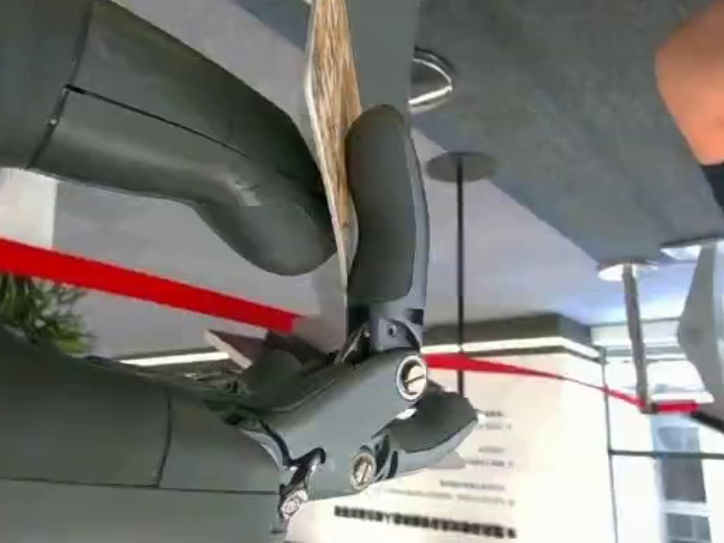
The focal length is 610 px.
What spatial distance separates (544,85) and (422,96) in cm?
37.8

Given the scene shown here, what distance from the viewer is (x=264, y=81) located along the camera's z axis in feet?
6.759

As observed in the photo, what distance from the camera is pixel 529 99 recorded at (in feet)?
6.523

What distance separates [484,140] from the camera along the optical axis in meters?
2.276

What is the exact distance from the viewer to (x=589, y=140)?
7.337ft

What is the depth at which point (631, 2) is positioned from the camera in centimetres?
152.4

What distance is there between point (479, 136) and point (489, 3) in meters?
0.728

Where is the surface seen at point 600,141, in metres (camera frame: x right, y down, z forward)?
(0.876, -0.480, 2.249)

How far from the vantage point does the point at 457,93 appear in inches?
77.63

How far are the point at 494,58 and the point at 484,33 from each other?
127 millimetres

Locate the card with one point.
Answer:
(330, 82)

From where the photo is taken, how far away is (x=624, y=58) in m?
1.755

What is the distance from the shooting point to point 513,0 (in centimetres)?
154.0

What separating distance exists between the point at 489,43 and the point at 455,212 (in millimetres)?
1309

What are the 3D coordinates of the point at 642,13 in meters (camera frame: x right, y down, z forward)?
(0.722, -0.667, 1.560)
